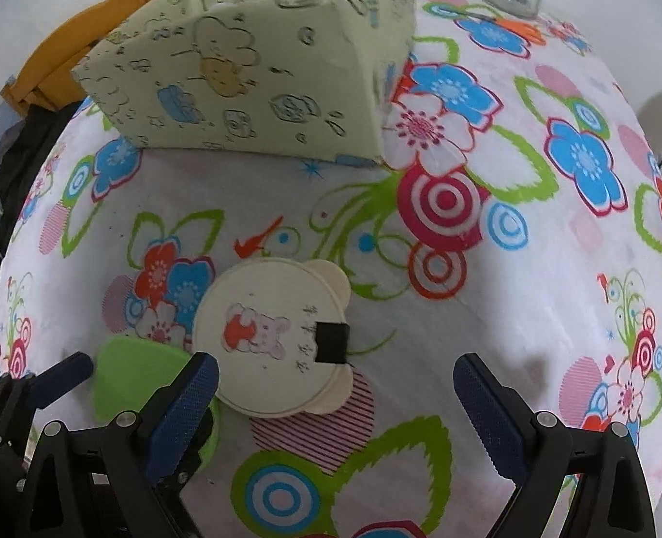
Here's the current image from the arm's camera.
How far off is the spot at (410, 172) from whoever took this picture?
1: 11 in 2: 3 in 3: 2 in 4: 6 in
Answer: 4
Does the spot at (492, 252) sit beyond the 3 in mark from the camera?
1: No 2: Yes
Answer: 2
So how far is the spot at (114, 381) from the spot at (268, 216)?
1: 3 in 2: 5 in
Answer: 2
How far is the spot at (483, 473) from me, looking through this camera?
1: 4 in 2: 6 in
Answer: 1
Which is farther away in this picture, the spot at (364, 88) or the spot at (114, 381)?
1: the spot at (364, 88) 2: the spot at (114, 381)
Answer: 2
